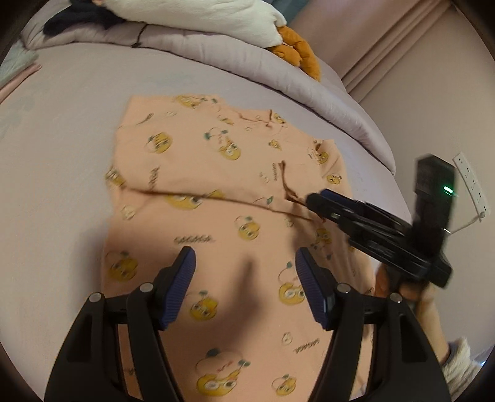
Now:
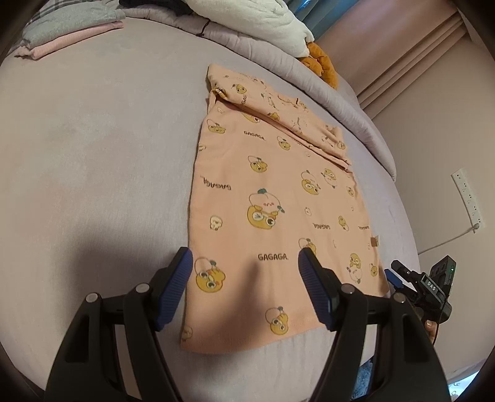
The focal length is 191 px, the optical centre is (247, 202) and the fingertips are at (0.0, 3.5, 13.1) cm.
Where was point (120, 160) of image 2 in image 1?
out of view
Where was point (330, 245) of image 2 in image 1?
[316, 358]
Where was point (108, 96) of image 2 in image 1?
out of view
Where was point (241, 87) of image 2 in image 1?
[164, 138]
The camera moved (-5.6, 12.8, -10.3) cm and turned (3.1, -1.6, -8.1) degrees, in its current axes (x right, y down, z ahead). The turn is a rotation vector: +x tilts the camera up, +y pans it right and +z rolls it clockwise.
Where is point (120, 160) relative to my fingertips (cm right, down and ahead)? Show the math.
In image 1: out of view, so can't triangulate
Estimated depth: about 13.7 cm
Right of the camera: about -11.2 cm
Down from the camera: about -3.7 cm
From the fingertips = (right, down, depth) - fingertips = (-11.2, -3.7, 13.7) - (0.0, 3.5, 13.1) = (-11.2, -7.2, 0.6) cm
If I closed now, would that point be between the fingertips? no
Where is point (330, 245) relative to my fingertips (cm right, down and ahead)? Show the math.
In image 1: (316, 358)
Lens distortion: too large to triangulate
Estimated depth: about 23.2 cm
Right of the camera: about 10.9 cm
Down from the camera: about 5.7 cm
From the fingertips = (right, down, depth) - fingertips = (10.9, 5.7, 23.2) - (0.0, 3.5, 13.1) = (10.9, 2.2, 10.1) cm
If I closed now, would that point be between the fingertips? no
